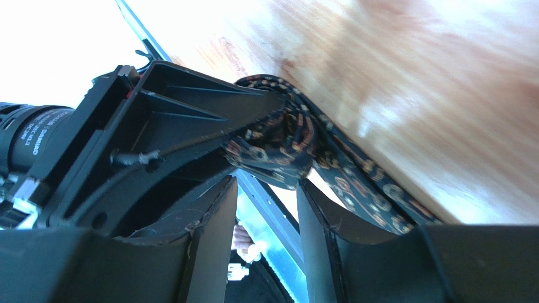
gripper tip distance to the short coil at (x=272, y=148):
1.9 centimetres.
